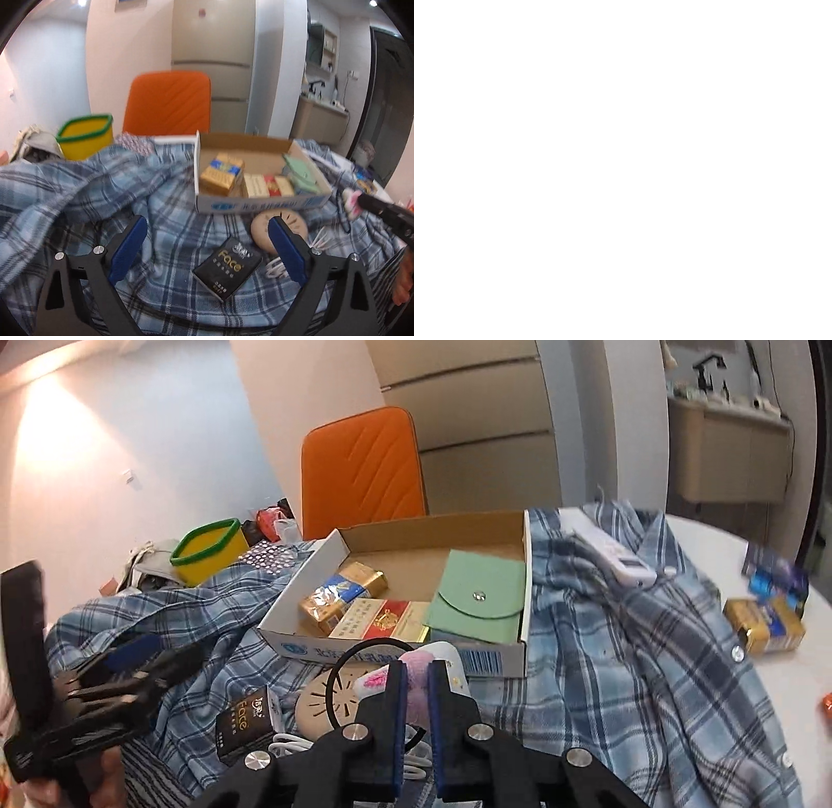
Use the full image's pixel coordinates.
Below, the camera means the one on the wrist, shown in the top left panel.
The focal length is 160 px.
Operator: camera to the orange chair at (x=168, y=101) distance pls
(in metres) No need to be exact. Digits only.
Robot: 0.56
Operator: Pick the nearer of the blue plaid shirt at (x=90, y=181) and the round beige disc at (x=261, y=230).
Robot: blue plaid shirt
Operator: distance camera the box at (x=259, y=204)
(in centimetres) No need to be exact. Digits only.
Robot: 22
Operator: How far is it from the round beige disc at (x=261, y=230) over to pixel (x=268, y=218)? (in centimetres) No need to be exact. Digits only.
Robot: 3
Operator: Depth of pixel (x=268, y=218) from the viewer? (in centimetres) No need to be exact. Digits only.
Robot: 20
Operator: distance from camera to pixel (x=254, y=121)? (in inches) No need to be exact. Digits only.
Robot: 59
